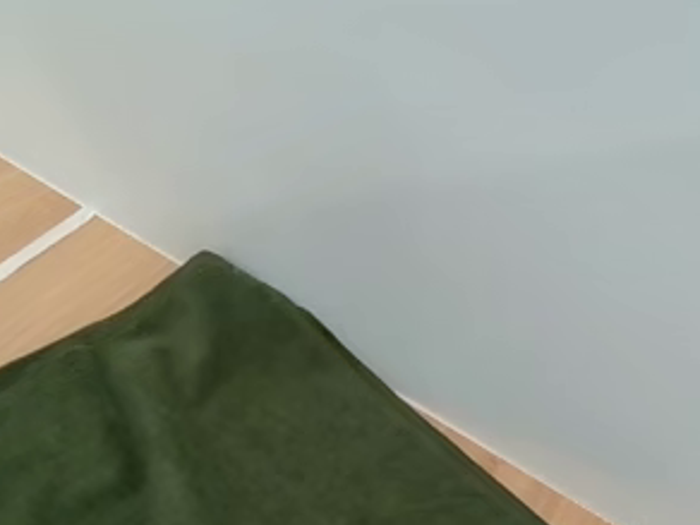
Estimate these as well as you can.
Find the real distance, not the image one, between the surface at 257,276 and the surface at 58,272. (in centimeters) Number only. 13.2
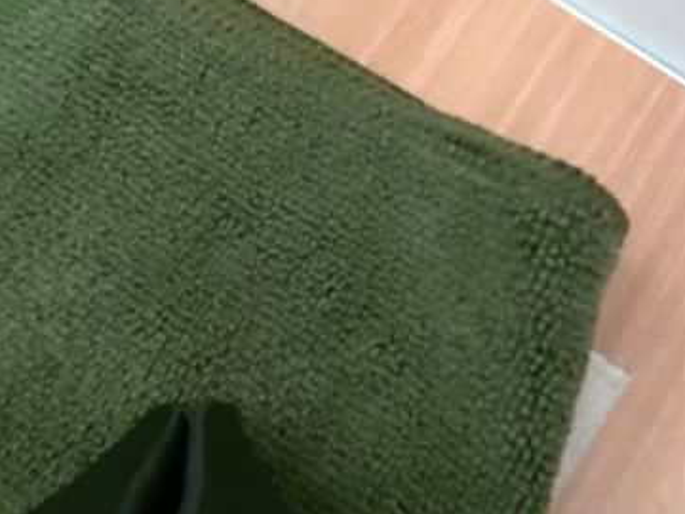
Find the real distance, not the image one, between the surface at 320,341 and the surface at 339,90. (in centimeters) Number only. 4.5
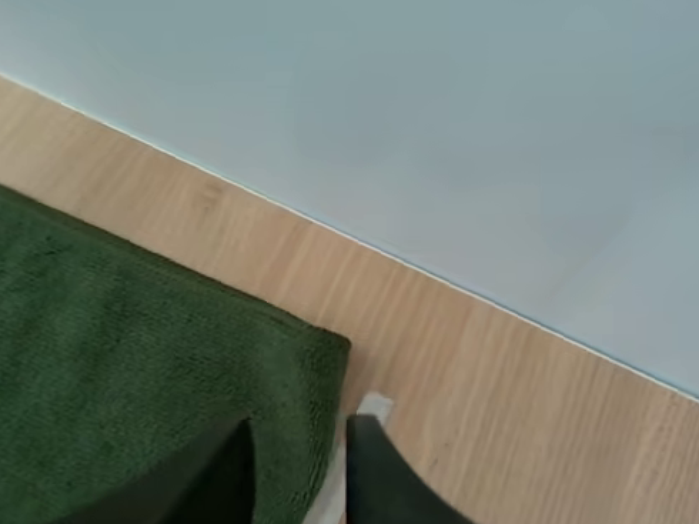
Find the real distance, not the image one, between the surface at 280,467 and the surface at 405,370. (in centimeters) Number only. 6.1
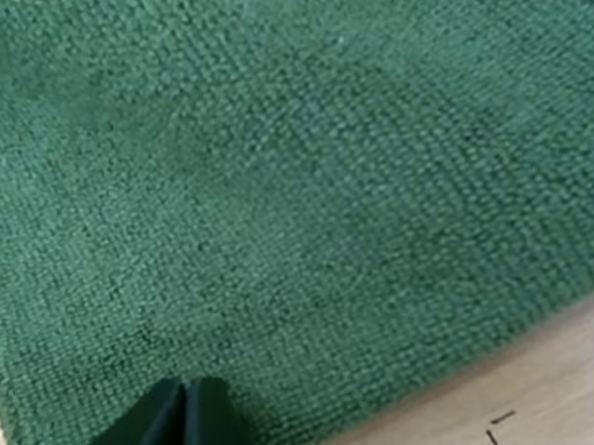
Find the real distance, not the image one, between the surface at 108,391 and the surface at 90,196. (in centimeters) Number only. 4.3
